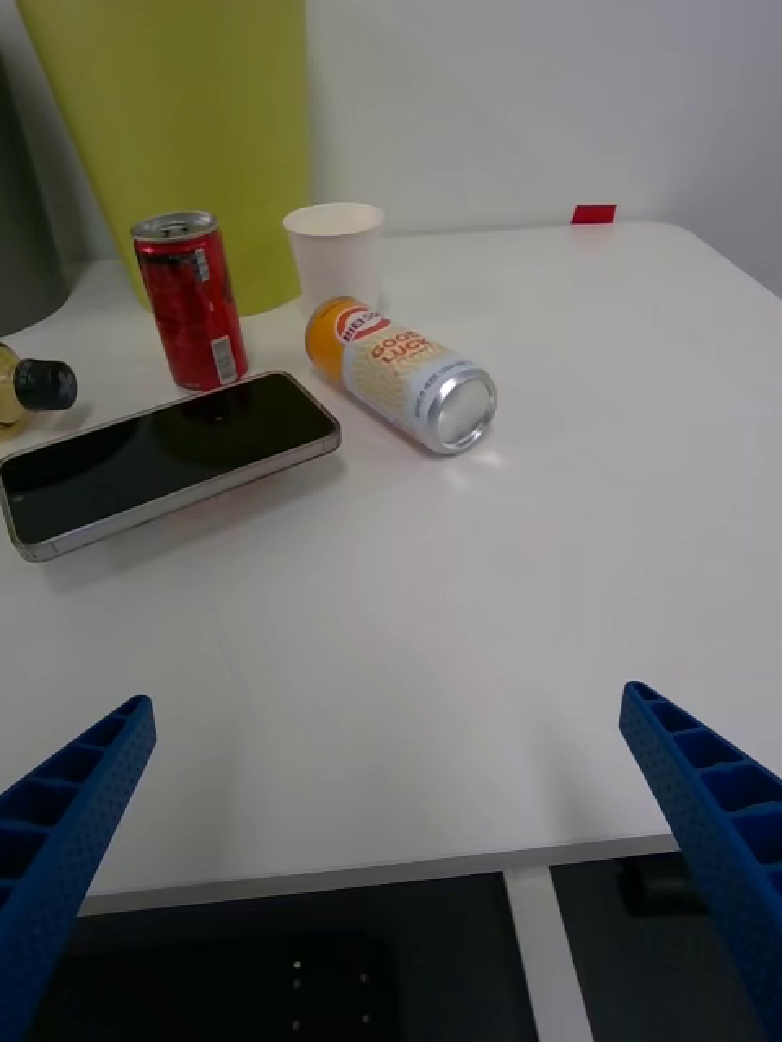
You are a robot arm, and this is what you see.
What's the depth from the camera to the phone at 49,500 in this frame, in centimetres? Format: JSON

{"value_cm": 30.5}

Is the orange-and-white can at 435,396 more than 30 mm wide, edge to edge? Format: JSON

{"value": true}

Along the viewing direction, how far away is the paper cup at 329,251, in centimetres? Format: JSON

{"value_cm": 43.3}

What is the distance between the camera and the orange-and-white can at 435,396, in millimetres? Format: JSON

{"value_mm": 339}

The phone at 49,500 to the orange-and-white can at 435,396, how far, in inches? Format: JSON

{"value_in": 7.8}

